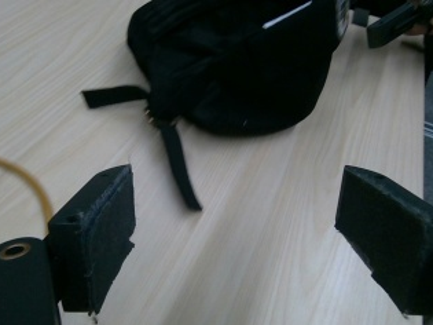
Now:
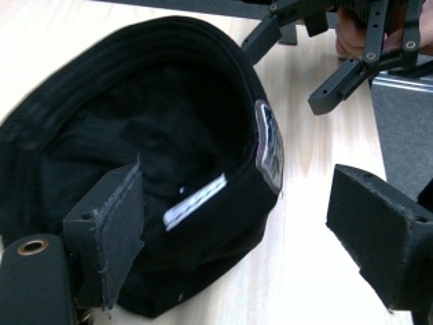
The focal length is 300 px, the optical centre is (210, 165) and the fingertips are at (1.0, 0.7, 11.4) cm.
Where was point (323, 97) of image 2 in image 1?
[379, 26]
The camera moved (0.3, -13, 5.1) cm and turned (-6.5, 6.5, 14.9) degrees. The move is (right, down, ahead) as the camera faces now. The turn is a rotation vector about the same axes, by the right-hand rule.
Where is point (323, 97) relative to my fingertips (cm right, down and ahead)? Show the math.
In image 1: (379, 26)
Lens distortion: small
Without the rotation = (379, 26) rotated by (6.5, -6.5, -14.9) degrees = (301, -45)
Parallax in y = -45 - 97 = -142 px
Pixels from centre = -45 - 165 = -210 px
Depth = (focal length * move down - pixels from centre * move ahead) / parallax = (300 * (-13) - (-210) * 5.1) / (-142) = (-3900 - (-1071)) / (-142) = -2829 / (-142) = 19.9 cm
Right of the camera = (x - centre x) * depth / focal length = (323 - 210) * 19.9 / 300 = 7.5 cm
Down from the camera = (y - centre y) * depth / focal length = (97 - 165) * 19.9 / 300 = -4.5 cm
Offset = (right, down, depth) - fingertips = (7.5, -4.5, 19.9) - (1.0, 0.7, 11.4) = (6.5, -5.2, 8.5) cm
Is that point where the fingertips would close? no
